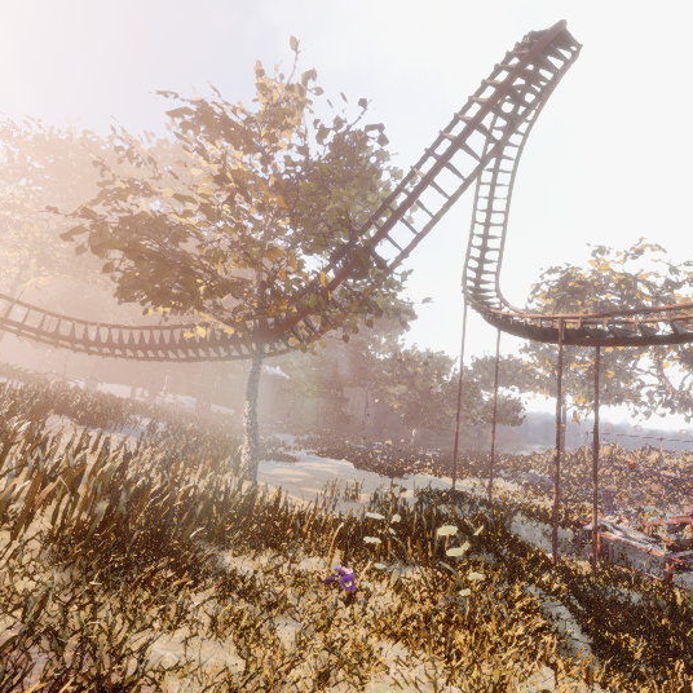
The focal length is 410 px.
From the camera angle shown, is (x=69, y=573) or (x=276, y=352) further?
(x=276, y=352)

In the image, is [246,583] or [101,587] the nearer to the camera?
[101,587]

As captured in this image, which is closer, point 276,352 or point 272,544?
point 272,544

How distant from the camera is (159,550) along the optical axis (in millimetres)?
7850

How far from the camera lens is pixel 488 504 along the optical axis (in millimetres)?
22228

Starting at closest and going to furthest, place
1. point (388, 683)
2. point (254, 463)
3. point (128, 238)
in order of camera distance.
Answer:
point (388, 683) → point (128, 238) → point (254, 463)

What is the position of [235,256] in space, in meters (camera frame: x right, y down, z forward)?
(-4.40, -3.61, 16.96)

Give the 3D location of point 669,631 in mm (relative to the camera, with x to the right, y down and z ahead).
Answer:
(8668, 7653, 10563)

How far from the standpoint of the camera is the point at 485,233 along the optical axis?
2778 cm

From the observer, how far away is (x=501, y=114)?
1563 centimetres

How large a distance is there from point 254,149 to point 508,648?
19.1 meters

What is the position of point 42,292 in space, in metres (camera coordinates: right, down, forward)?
(-46.69, -8.21, 66.40)

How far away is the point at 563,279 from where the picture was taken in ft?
144

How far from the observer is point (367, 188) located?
2163cm

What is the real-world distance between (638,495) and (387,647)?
134 ft

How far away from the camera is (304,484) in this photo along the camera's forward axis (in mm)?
23742

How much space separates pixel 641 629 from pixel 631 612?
1.49 m

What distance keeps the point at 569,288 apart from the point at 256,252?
38.5 metres

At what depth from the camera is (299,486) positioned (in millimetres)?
22643

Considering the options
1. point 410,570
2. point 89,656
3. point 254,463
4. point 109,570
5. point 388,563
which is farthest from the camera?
point 254,463

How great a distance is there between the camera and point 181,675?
4660 millimetres

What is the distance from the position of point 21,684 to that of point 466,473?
117 ft

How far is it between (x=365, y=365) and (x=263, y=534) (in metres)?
58.9
